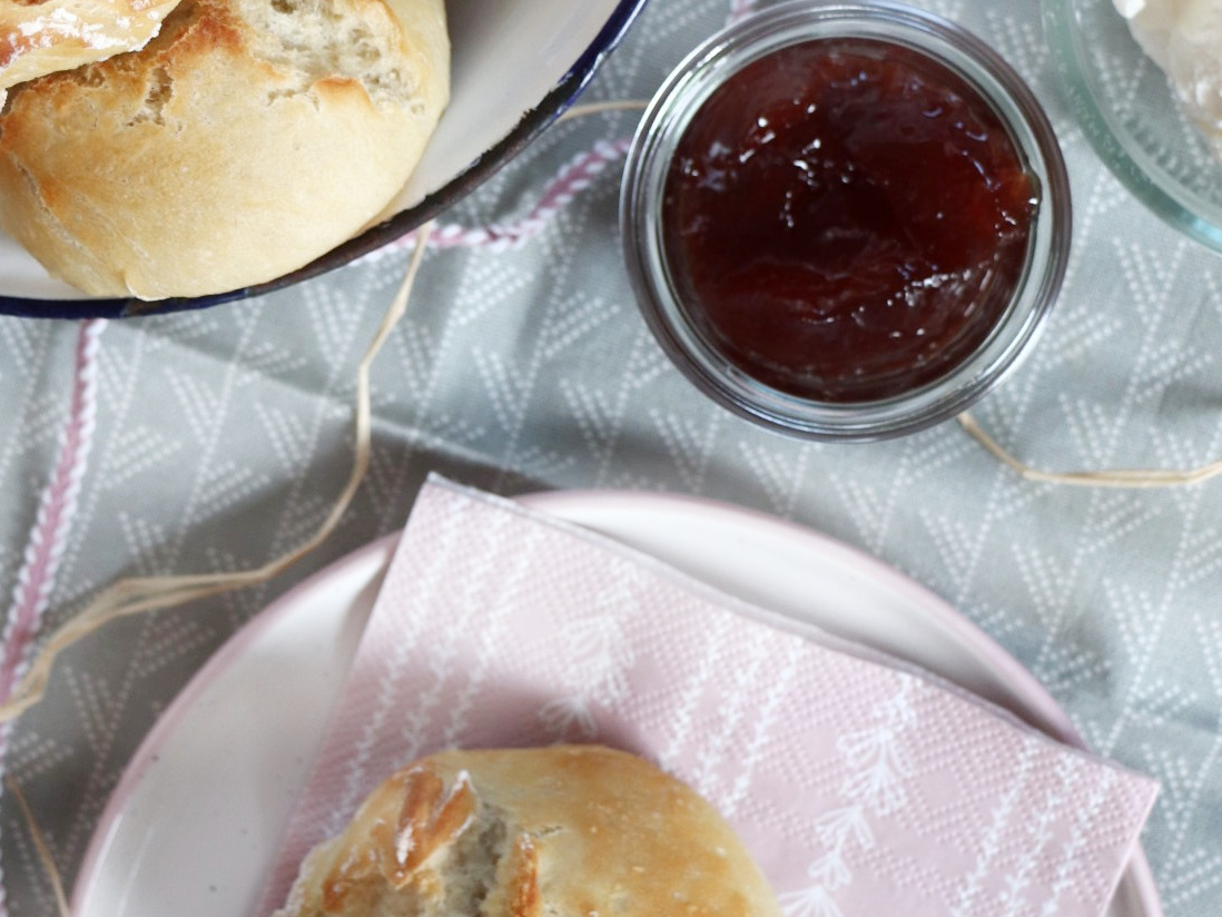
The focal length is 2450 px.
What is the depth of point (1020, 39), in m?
0.428
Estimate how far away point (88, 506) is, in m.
0.437
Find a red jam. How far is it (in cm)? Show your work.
Pixel: (846, 218)
Edges: (667, 236), (1034, 201)
Span in the image = √((1034 - 667)² + (236 - 201)²) = 369 px
Real span ≈ 6.2 cm
Distance = focal length × real span / span in the image = 2450 × 6.2 / 369 = 41.2 cm
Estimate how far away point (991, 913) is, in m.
0.422
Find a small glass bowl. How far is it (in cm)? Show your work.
Pixel: (834, 28)
Edges: (624, 186), (1064, 242)
Span in the image = √((1064 - 624)² + (242 - 186)²) = 444 px
Real span ≈ 7.5 cm
Distance = focal length × real span / span in the image = 2450 × 7.5 / 444 = 41.4 cm
